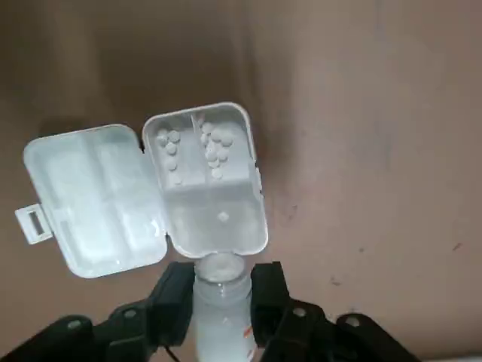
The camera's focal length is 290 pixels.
In real life, the white plastic medicine box is about 16 cm long.
The white plastic medicine bottle is at a depth of 12 cm.
A grasp on the white plastic medicine box requires a jaw opening of about 11 cm.
A straight line from the white plastic medicine bottle at <224, 338> to the white plastic medicine box at <113, 197> would be 14 cm long.
